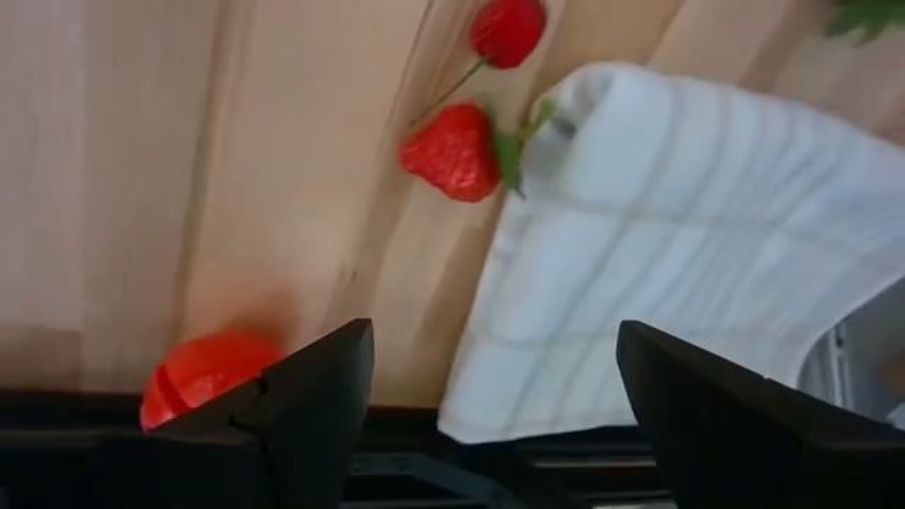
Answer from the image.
Using clock directions with 12 straight ahead, is the red ball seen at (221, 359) nearer 9 o'clock or 3 o'clock for someone behind the camera facing the same way? Answer: 9 o'clock
Where would you grab the red ball, its right or left side, to pull it in toward the middle of the image? Answer: right
